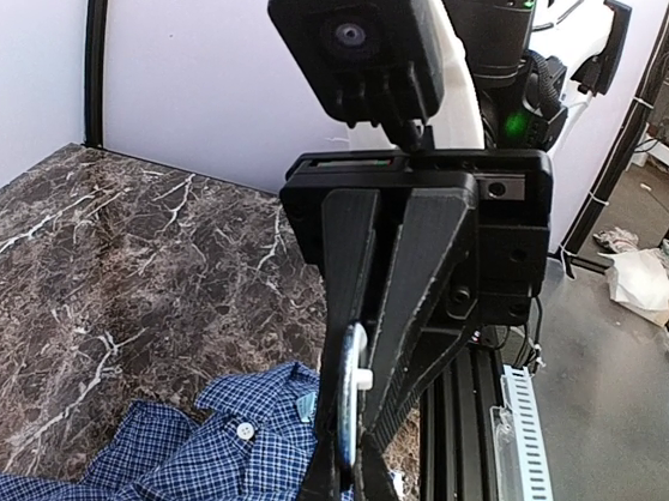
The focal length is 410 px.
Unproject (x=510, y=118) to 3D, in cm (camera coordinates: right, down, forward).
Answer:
(10.6, -7.9, 22.3)

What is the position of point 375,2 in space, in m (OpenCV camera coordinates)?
(0.010, -0.056, 0.081)

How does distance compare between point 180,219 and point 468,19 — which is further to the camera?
point 180,219

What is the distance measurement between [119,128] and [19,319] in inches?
20.74

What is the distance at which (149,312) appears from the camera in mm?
437

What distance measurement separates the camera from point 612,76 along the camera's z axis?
36.0 cm

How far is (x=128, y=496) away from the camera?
183mm

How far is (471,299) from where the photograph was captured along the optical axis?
0.474ft

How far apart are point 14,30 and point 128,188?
1.121 ft

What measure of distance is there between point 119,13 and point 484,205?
2.610 feet

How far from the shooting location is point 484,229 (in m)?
0.142

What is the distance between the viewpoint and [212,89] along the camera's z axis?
68.4 cm

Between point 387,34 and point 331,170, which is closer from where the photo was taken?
point 387,34

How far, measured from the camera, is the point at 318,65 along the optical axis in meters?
0.103

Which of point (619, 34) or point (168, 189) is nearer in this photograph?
point (619, 34)

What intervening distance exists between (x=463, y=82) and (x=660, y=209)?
5315 millimetres

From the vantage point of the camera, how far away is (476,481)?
1.153ft
